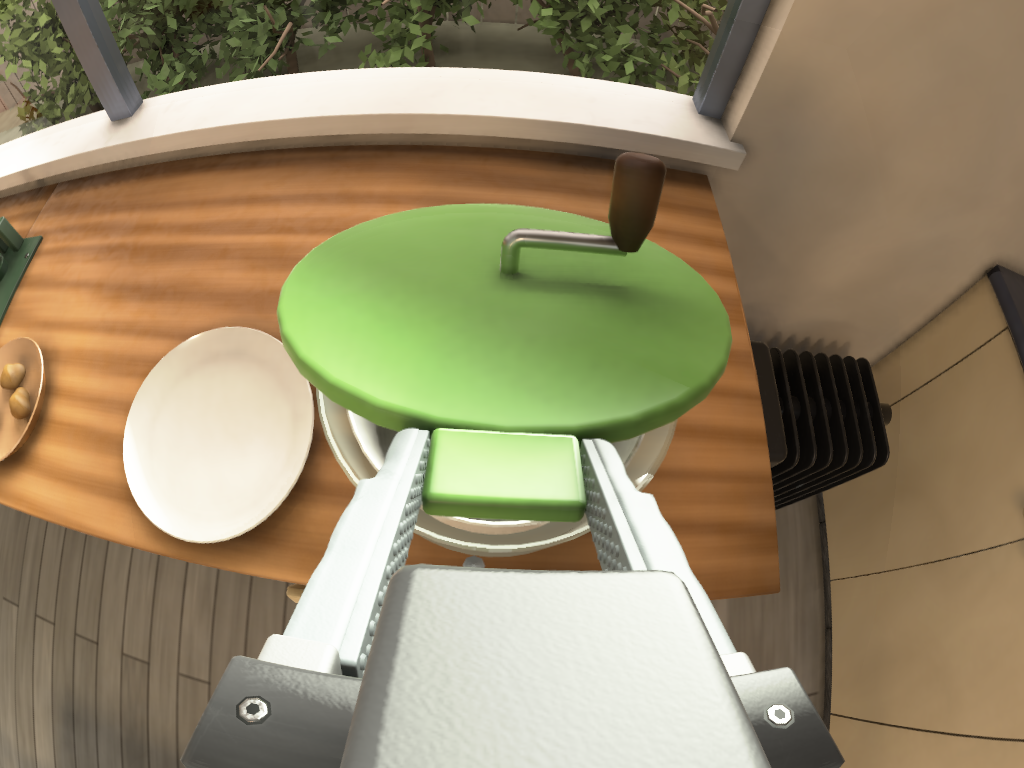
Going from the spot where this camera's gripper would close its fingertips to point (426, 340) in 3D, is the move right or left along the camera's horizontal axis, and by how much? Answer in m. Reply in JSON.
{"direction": "left", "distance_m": 0.033}

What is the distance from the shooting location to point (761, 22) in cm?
42.1

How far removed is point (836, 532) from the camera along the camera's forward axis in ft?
3.753

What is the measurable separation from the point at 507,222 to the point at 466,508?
0.228m

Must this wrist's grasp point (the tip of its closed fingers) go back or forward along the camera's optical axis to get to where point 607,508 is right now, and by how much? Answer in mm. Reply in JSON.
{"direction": "back", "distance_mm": 43}

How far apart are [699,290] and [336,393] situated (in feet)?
0.655

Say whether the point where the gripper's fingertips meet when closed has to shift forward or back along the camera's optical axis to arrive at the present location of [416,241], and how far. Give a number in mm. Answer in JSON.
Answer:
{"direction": "forward", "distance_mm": 116}

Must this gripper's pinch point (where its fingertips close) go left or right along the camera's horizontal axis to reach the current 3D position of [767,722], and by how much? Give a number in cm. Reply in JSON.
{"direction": "right", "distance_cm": 3.6}

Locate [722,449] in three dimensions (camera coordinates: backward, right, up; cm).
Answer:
(-43.7, 19.9, -6.2)

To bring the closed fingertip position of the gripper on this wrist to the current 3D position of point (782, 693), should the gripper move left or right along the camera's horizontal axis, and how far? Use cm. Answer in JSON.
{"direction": "right", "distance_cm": 4.0}

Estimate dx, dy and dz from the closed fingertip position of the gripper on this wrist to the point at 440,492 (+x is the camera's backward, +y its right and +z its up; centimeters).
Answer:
(2.5, -1.8, -0.7)

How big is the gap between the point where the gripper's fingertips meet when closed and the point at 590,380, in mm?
47

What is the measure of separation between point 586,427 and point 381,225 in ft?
0.685

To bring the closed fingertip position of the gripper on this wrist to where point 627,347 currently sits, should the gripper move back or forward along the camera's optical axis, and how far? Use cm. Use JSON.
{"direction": "forward", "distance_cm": 4.2}

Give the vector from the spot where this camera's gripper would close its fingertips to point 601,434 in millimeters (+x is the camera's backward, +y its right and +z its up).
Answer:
(-4, 34, 7)

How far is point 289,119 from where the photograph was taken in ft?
1.685

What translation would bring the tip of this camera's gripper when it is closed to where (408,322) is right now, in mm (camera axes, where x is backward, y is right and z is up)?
(-45, -42, 52)

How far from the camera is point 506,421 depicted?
0.167 m

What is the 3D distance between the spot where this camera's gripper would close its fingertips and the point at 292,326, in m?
0.113

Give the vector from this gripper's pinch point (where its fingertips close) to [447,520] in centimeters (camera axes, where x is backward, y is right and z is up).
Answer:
(-13.6, -3.8, -6.1)
